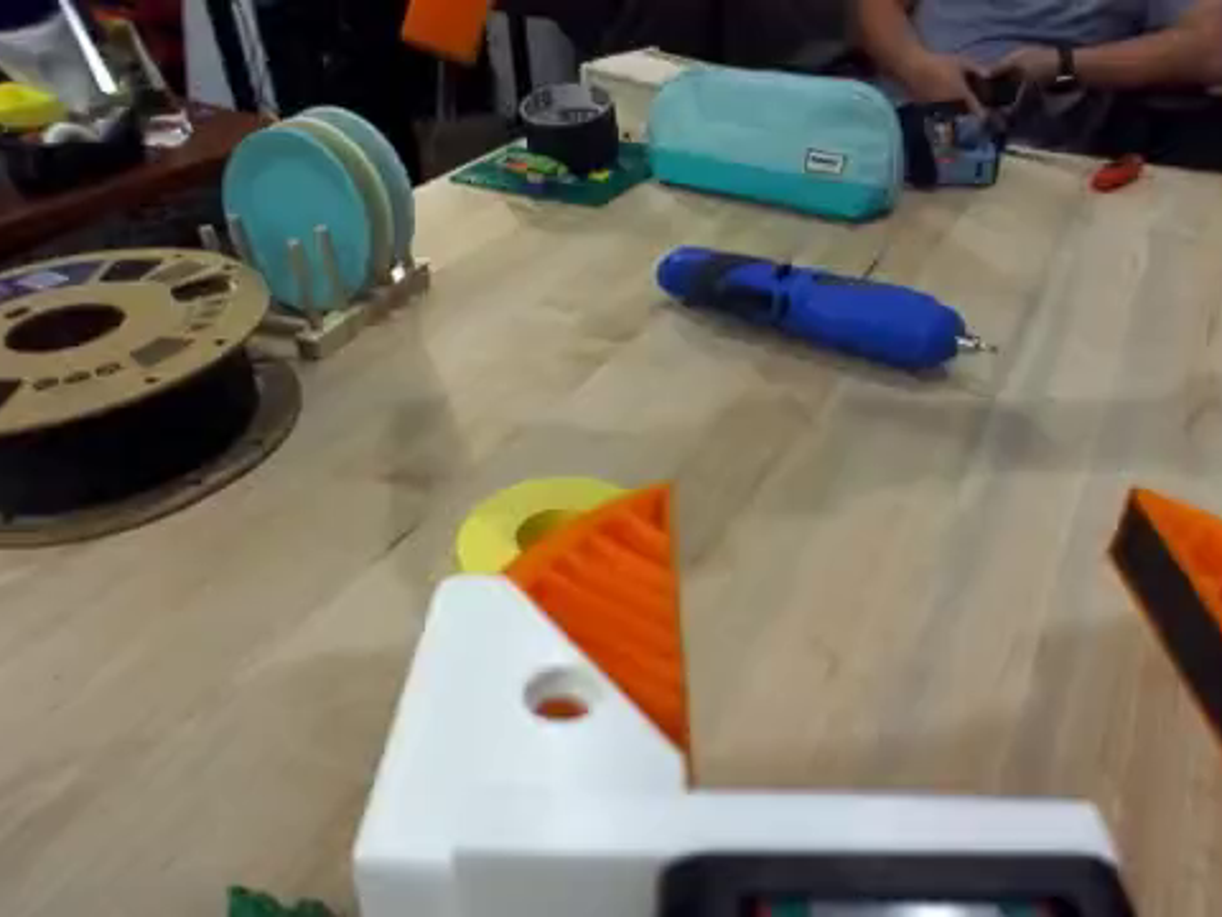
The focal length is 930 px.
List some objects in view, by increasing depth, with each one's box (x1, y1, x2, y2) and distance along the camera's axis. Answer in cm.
1. yellow tape roll: [456, 476, 624, 573]; 42.5 cm
2. blue electric screwdriver: [657, 247, 993, 369]; 54.2 cm
3. teal plate: [224, 125, 372, 311]; 59.1 cm
4. teal plate: [300, 107, 415, 260]; 60.6 cm
5. teal pencil case: [649, 66, 904, 219]; 75.3 cm
6. black tape roll: [519, 84, 619, 176]; 80.0 cm
7. green circuit board: [451, 143, 652, 206]; 81.5 cm
8. white box: [580, 48, 705, 143]; 95.5 cm

